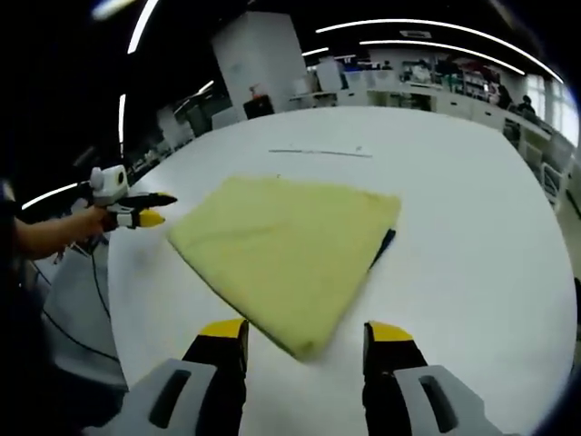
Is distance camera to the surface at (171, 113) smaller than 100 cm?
No
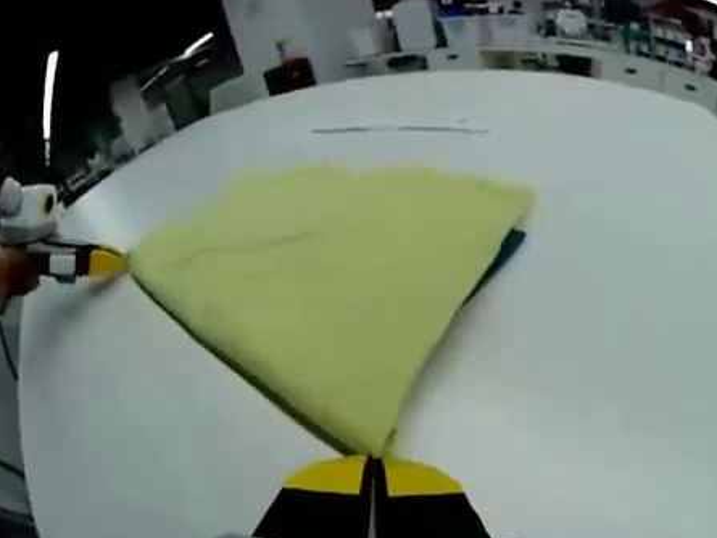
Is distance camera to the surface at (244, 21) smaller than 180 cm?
No
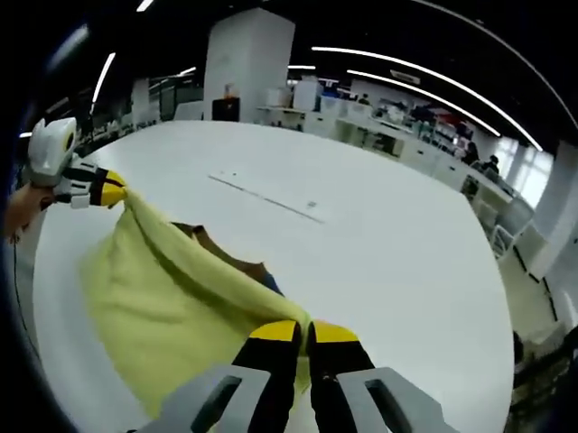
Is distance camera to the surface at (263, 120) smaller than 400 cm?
Yes
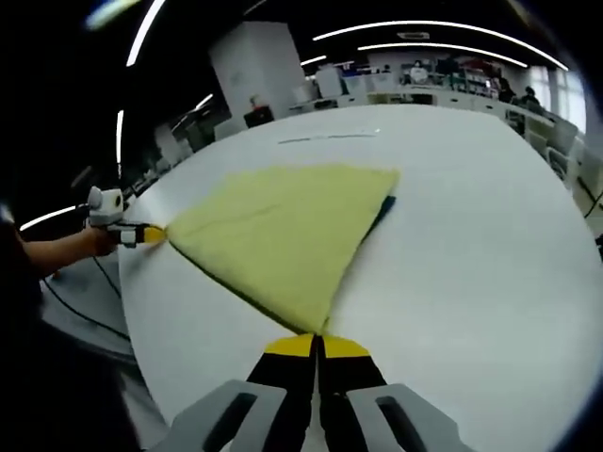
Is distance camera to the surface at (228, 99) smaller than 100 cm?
No
